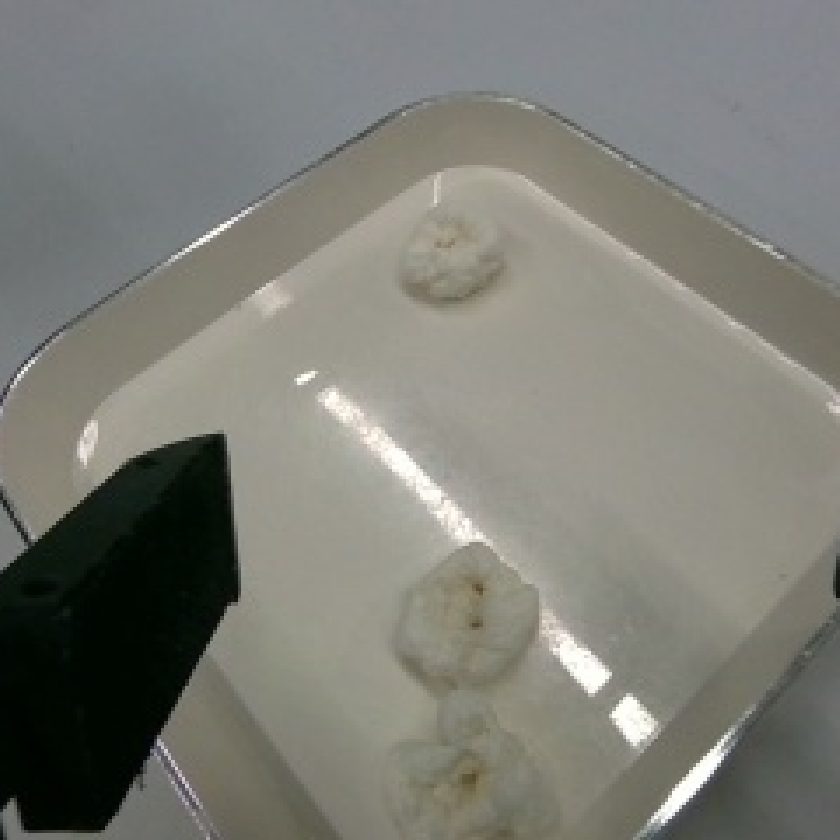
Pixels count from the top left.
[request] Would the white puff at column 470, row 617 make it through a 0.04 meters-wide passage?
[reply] yes
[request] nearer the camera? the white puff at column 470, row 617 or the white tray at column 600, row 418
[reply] white puff
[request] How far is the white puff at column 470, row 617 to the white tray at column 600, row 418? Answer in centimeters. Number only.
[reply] 5.2
